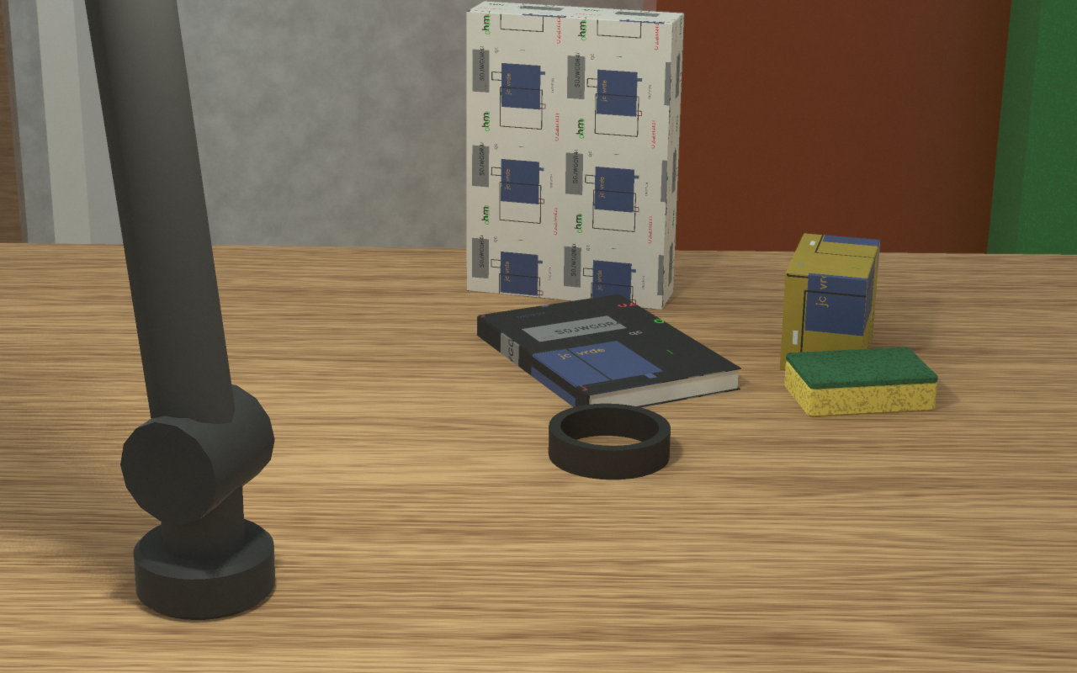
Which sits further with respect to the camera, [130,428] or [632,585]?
[130,428]

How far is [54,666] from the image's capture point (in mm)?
1148

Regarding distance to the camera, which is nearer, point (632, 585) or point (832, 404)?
point (632, 585)

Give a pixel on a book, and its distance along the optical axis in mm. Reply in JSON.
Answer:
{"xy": [607, 352], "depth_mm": 1618}

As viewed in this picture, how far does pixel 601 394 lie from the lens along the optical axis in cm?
153.4

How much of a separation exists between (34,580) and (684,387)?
56.7 cm

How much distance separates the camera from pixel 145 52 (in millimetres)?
1107

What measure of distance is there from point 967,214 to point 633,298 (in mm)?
2126

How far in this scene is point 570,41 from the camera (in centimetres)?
172.2

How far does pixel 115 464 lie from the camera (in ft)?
4.699

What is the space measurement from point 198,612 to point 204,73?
3077 mm

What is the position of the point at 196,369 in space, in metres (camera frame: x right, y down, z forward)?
(-0.212, 0.021, 1.169)

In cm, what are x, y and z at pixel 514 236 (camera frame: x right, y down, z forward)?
(-2.3, -9.5, 179.9)

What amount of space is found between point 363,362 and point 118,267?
37.1 cm

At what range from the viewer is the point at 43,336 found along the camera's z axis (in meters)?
1.697

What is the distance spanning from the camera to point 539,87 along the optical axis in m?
1.744

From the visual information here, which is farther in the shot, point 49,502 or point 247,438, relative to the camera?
point 49,502

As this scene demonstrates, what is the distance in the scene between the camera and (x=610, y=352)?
1.620 m
